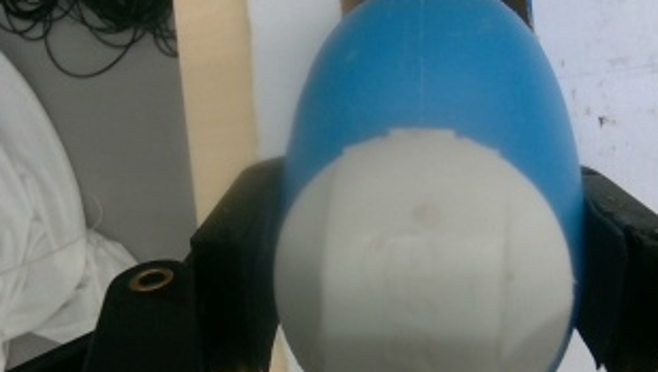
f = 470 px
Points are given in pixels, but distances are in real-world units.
<question>distance from point [43, 246] to point [280, 82]?</question>
<answer>Around 1113 millimetres</answer>
<question>distance from point [148, 234] to point [240, 78]?</question>
<answer>Around 920 millimetres</answer>
<question>distance from point [646, 281] to point [263, 39]?</question>
<answer>Around 423 millimetres</answer>
<question>Say the depth of point [148, 234].</question>
<answer>Around 1268 millimetres</answer>
